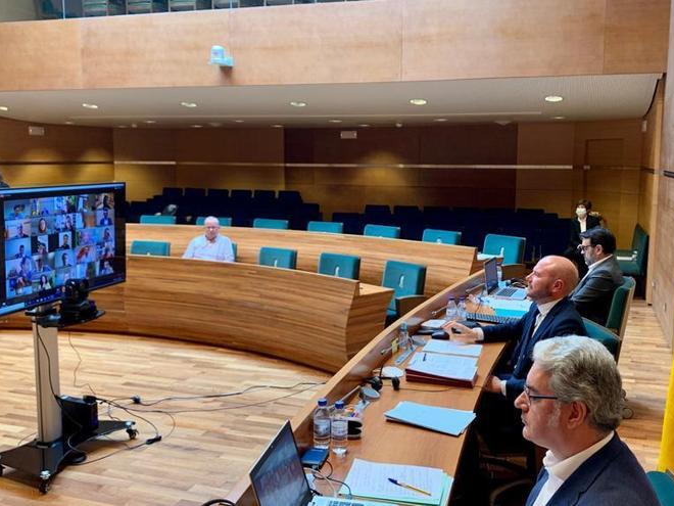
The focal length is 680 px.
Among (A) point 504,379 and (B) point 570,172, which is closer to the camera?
(A) point 504,379

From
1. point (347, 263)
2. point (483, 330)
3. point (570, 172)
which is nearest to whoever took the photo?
point (483, 330)

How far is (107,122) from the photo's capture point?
14.2 m

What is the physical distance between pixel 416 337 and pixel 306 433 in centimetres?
157

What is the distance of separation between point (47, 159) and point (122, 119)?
2.19 m

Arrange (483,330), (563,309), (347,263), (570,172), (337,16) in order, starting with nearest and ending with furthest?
(563,309), (483,330), (347,263), (337,16), (570,172)

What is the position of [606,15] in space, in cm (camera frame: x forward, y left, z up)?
(693, -280, 247)

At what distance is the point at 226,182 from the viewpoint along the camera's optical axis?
16115 mm

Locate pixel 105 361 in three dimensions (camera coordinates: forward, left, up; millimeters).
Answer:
(6270, 2103, -986)

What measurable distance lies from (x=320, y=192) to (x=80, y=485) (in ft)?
38.7

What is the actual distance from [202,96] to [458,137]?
20.5ft

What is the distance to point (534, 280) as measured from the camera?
3.31 m

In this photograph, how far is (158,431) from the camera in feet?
15.2

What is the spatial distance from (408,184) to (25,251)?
11.4 metres

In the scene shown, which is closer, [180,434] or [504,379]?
[504,379]

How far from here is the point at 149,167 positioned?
16479 millimetres

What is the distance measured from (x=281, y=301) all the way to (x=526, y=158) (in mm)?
8674

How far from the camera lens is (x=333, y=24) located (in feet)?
26.6

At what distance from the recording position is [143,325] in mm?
7091

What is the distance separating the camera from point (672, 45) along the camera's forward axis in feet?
21.3

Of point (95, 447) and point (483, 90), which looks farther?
point (483, 90)

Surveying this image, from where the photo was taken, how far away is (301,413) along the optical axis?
2645mm

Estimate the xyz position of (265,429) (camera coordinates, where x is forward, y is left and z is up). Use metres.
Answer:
(4.64, 0.49, -1.20)
